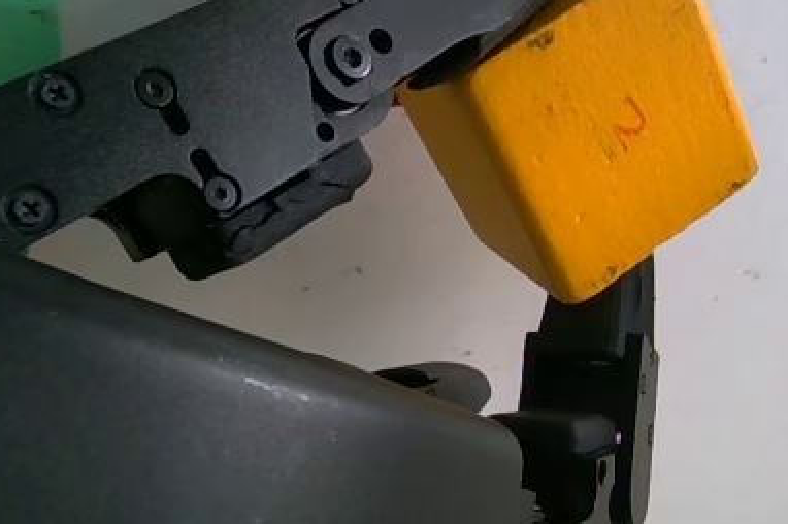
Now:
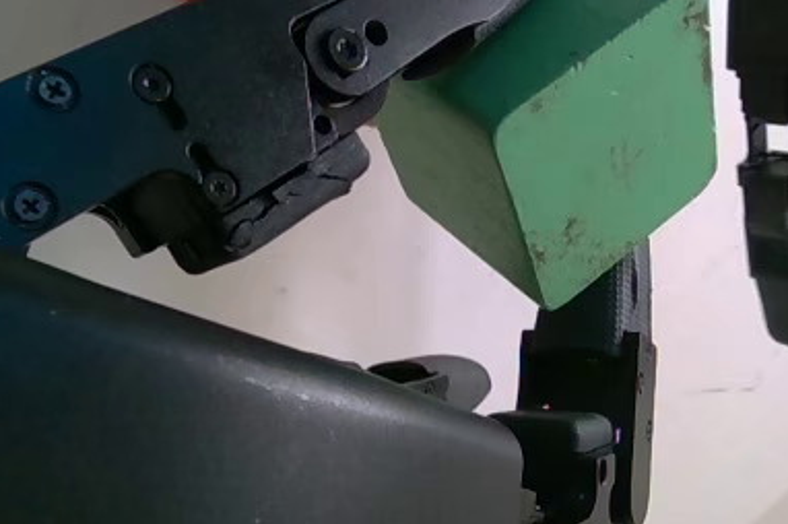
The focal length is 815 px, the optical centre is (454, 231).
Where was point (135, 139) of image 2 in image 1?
on the gripper
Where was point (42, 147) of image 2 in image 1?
on the gripper
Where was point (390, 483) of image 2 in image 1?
on the gripper
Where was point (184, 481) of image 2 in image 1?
on the gripper
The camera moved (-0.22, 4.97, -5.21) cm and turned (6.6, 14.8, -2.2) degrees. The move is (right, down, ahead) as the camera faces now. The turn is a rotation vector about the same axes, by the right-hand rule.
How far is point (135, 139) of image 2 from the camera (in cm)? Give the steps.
Match in image 1: it moves with the camera, so can't triangulate
Depth by eye ≈ 7.7 cm
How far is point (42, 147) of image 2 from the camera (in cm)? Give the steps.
Match in image 1: it moves with the camera, so can't triangulate
Depth by eye ≈ 7.2 cm
